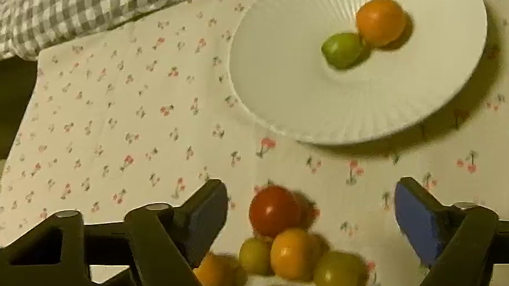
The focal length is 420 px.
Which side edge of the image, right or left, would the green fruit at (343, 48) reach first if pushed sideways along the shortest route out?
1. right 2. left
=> 1
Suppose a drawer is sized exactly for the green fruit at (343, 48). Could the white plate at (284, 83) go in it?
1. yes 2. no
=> 2
